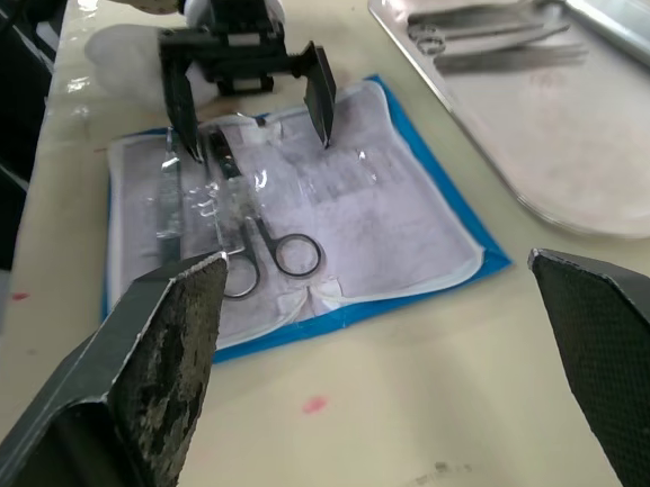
- What is the depth value of the spot at pixel x=321, y=190 (cm)? Return JSON.
- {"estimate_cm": 23.2}
- distance from the spot at pixel x=479, y=215 to the spot at pixel x=299, y=205 (cm)? Return JSON.
- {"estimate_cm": 9.0}
- Q: distance between the spot at pixel x=473, y=20 and the spot at pixel x=192, y=51 (cm)? Return JSON.
- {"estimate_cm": 23.8}
- Depth reading at the spot at pixel x=473, y=20 (cm)? Return JSON.
- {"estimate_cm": 36.2}
- I'm trying to figure out if the spot at pixel x=299, y=205 or the spot at pixel x=555, y=285 is closer to the camera. Which? Return JSON.
- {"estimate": "spot at pixel x=555, y=285"}
- Which object, the spot at pixel x=479, y=215 or the spot at pixel x=45, y=149, has more distance to the camera? Return JSON.
- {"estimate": "spot at pixel x=45, y=149"}
- Camera-to-spot at pixel x=192, y=51 range (cm)? Return JSON.
- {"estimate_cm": 26.4}
